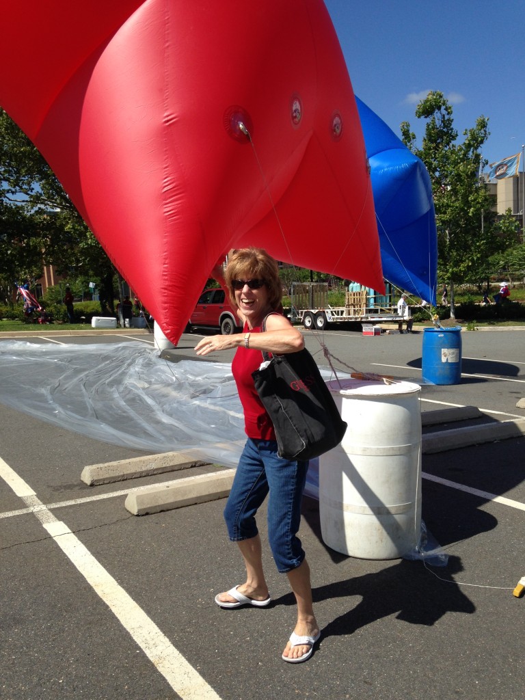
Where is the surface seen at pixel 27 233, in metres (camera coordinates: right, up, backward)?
(-10.87, 5.40, -27.16)

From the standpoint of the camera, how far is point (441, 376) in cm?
1016

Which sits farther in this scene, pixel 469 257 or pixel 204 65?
pixel 469 257

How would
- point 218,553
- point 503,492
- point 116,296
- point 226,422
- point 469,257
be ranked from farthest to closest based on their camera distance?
point 116,296
point 469,257
point 226,422
point 503,492
point 218,553

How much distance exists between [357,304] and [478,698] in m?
21.7

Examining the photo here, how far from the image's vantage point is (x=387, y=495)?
357 cm

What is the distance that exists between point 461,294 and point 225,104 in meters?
39.2

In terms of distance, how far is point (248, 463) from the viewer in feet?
9.81

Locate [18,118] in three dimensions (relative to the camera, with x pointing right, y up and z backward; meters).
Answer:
(-1.86, 1.76, -4.46)

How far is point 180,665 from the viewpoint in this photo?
106 inches

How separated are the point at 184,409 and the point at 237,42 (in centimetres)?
427

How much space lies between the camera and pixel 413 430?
3.62 metres

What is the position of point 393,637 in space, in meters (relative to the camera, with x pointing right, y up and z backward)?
(0.65, -1.42, -2.91)

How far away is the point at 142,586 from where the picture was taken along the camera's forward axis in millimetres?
3404

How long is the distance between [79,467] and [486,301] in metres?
28.6

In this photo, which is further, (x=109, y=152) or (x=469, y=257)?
(x=469, y=257)

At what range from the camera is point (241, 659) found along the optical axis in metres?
2.73

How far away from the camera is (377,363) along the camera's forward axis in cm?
1352

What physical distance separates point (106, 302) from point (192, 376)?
86.1 ft

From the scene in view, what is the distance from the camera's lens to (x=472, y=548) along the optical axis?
3900mm

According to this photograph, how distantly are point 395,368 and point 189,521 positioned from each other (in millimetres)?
8912

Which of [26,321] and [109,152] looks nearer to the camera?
[109,152]

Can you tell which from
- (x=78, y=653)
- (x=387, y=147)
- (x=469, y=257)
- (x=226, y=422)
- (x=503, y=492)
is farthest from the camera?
(x=469, y=257)
